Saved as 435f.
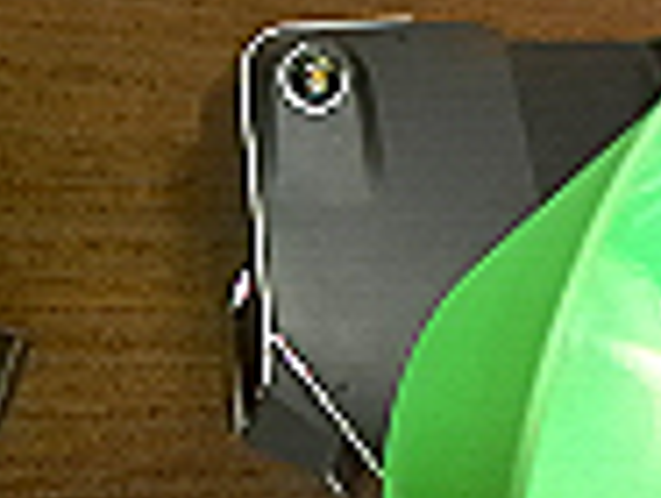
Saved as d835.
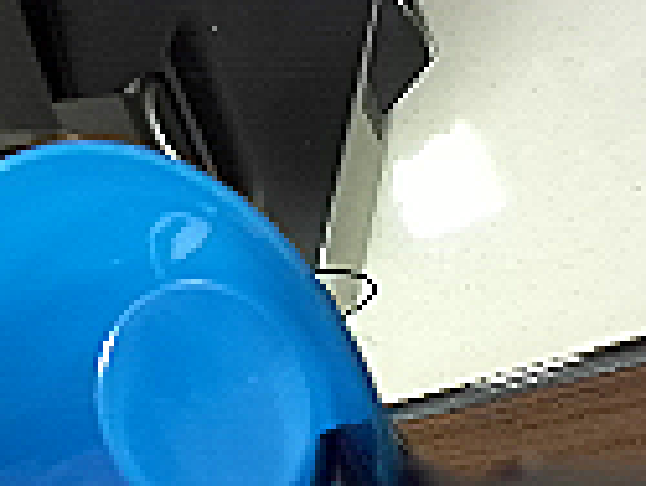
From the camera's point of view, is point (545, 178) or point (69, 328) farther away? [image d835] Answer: point (545, 178)
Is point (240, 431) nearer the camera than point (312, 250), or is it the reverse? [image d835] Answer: point (240, 431)
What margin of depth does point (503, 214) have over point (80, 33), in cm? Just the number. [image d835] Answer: 18.0
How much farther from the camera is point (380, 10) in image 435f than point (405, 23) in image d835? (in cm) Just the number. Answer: 37.8
